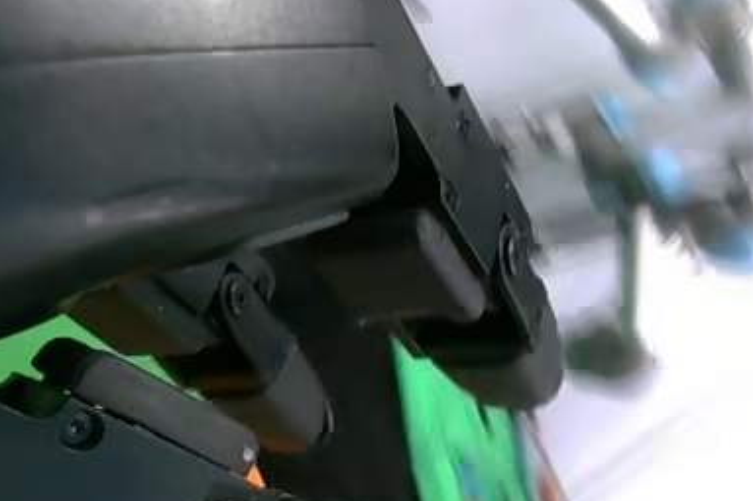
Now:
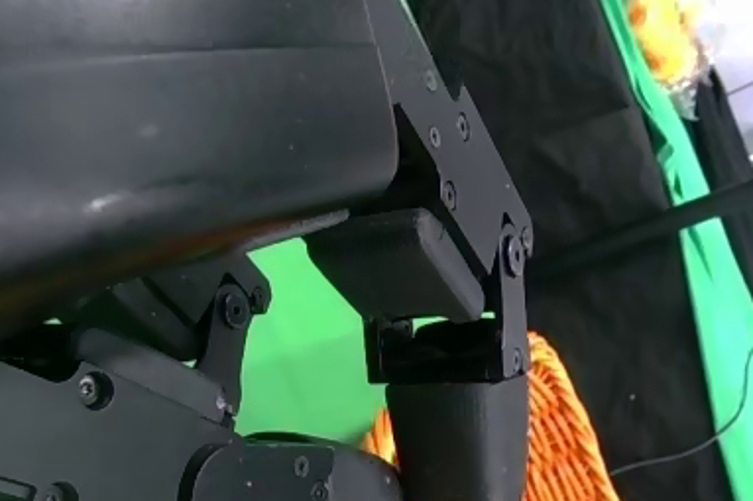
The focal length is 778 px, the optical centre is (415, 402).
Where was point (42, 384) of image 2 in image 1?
on the gripper
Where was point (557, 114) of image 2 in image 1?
hidden
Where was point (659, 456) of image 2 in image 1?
[363, 481]
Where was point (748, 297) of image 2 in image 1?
hidden
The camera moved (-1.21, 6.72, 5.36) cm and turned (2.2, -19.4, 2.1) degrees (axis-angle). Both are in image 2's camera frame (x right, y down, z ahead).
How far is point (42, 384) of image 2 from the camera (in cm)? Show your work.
In image 1: it moves with the camera, so can't triangulate
Depth by eye ≈ 7.6 cm
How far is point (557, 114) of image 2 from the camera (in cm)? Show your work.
In image 1: hidden, so can't triangulate
Depth by eye ≈ 80.3 cm
